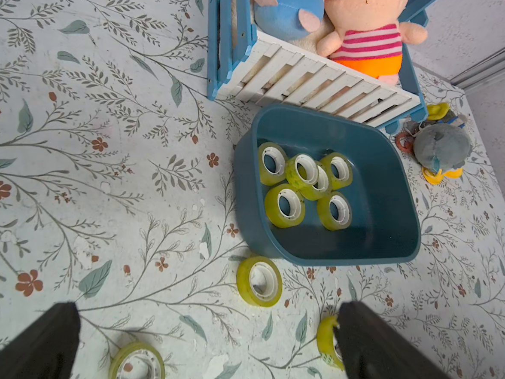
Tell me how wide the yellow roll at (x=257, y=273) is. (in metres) I'd say 0.051 m.
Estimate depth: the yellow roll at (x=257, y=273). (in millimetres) Depth: 320 mm.
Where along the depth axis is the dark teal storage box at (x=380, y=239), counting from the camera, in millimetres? Maybe 403 mm.
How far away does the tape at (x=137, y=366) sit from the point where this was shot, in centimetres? The depth is 24.4 cm.
